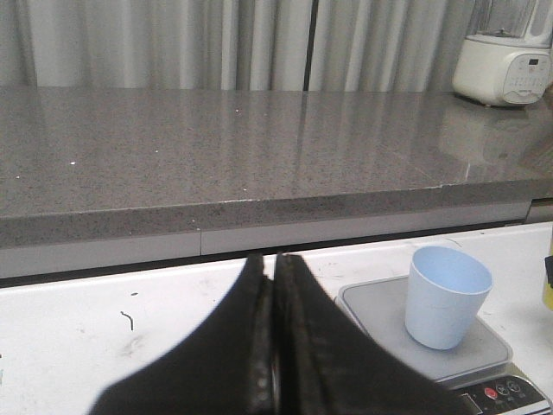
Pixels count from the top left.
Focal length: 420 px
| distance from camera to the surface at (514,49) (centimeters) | 110.5 |
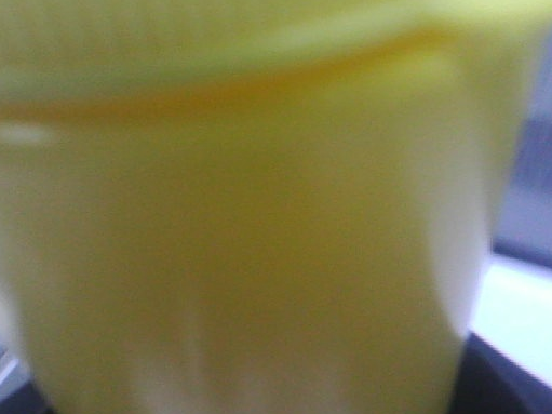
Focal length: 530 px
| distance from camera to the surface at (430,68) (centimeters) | 15.4 |
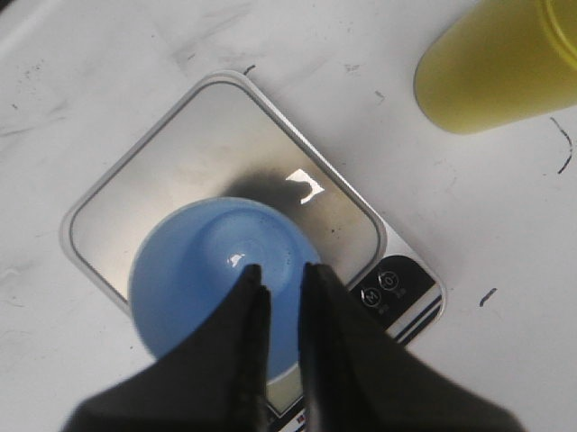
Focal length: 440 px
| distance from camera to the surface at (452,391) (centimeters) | 6.5 |
